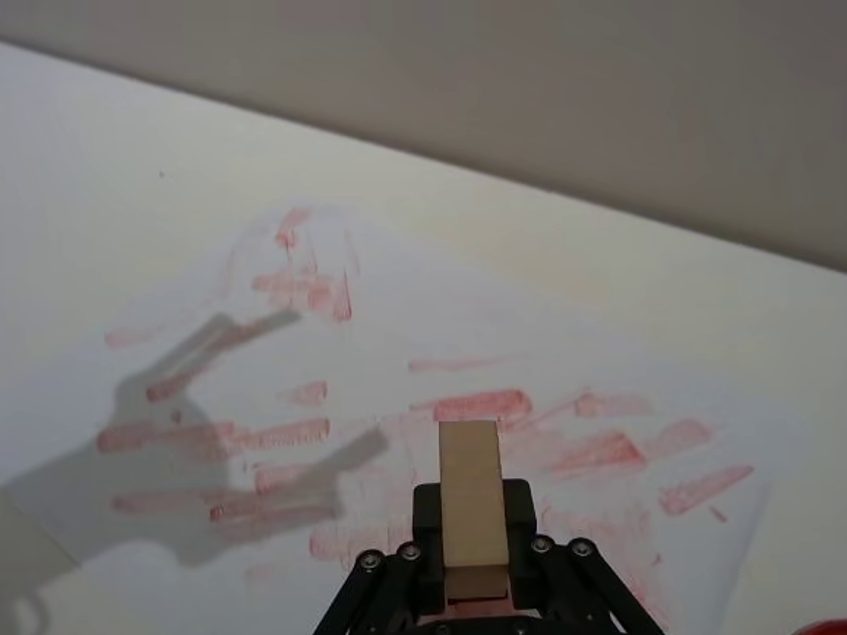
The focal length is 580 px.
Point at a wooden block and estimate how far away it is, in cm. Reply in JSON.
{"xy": [468, 449], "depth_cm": 17.3}
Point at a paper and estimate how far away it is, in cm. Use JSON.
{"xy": [239, 439], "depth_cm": 24.1}
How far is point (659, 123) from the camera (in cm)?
29.7
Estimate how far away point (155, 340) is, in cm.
27.3
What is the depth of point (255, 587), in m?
0.205
